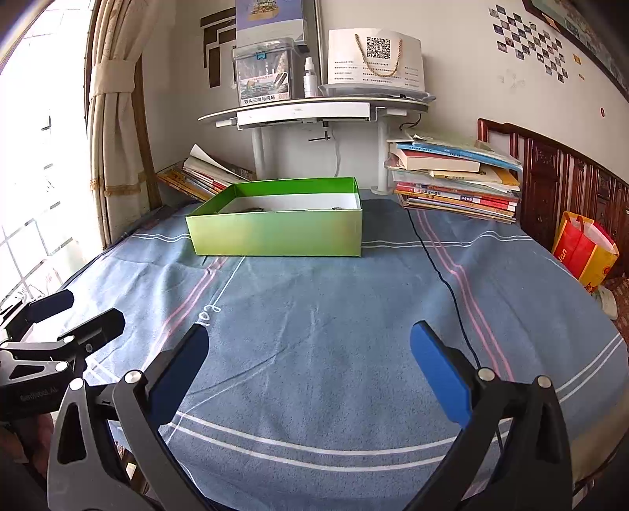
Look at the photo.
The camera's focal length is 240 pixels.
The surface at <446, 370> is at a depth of 69 millimetres.
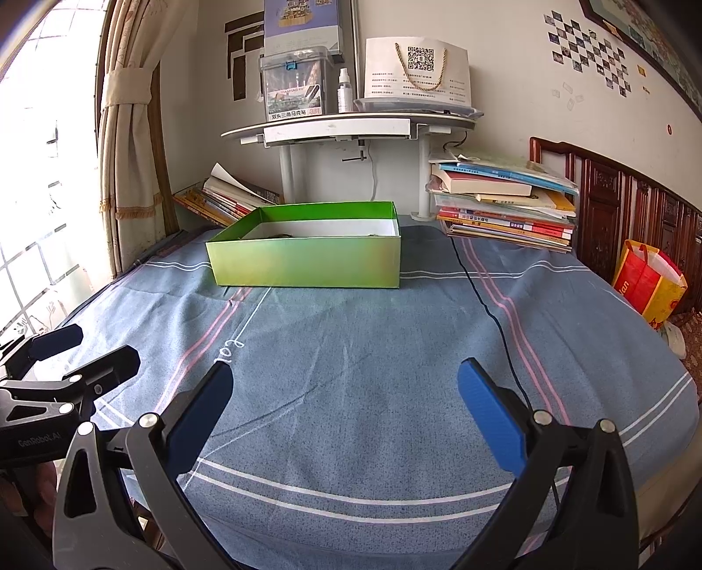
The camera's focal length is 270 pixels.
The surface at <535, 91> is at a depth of 468 millimetres.
